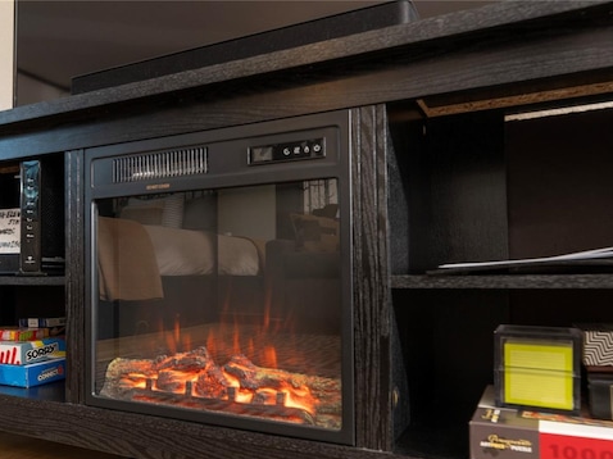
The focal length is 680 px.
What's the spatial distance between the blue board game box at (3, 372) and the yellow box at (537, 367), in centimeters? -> About 98.2 cm, straight-line.
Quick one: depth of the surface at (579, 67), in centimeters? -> 85.3 cm.
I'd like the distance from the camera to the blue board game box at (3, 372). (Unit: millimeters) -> It's 1366 mm away.
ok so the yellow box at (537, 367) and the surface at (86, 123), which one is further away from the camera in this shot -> the surface at (86, 123)
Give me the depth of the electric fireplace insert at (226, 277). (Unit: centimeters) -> Approximately 110.5 cm.
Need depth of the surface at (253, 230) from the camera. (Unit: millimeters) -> Looks like 1076 mm.
